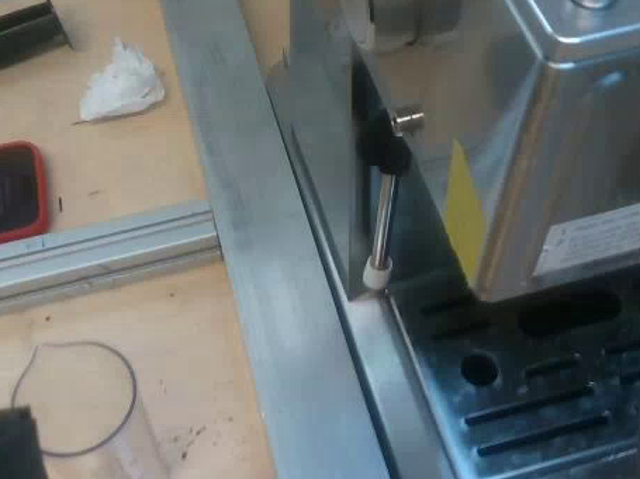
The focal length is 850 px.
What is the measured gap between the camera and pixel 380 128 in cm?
32.9

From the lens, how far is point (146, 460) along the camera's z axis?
392 millimetres

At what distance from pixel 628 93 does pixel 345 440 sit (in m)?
0.260

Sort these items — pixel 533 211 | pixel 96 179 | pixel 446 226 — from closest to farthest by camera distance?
1. pixel 533 211
2. pixel 446 226
3. pixel 96 179

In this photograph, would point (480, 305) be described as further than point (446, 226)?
Yes

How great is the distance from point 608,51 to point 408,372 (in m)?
0.270

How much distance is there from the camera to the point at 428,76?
0.245m

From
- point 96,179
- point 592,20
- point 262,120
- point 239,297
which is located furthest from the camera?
point 96,179

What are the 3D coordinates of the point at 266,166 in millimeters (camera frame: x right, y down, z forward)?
(-31, -42, 496)

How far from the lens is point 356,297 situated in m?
0.443

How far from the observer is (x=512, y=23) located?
0.180 m

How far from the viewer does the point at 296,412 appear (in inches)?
16.13

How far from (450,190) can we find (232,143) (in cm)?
27.7

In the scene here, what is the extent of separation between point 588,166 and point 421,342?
0.773 feet

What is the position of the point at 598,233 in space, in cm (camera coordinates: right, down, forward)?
(7.4, -0.1, 22.8)

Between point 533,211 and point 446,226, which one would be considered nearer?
point 533,211

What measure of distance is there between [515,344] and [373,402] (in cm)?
7.6

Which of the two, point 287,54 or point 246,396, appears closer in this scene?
point 246,396

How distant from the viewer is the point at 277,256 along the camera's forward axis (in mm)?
460

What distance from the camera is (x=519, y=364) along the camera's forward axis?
0.417 metres

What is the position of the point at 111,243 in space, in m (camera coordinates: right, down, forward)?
(-0.121, 0.003, 0.497)

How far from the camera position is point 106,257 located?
49.3cm

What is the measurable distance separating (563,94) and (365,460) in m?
0.259
